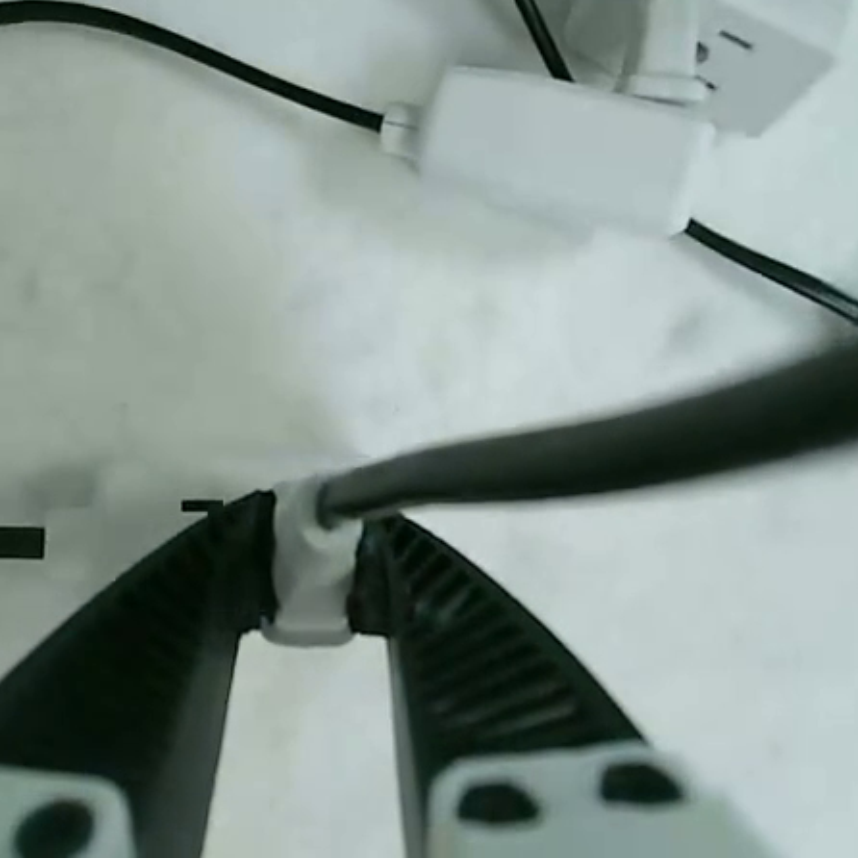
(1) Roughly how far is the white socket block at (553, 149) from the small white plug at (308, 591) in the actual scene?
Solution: Best guess: 8.5 centimetres.
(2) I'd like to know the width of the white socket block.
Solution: Somewhere near 2.3 centimetres.
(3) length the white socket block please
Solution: Roughly 4.7 centimetres.
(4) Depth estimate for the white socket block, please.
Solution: Depth: 14.9 centimetres.
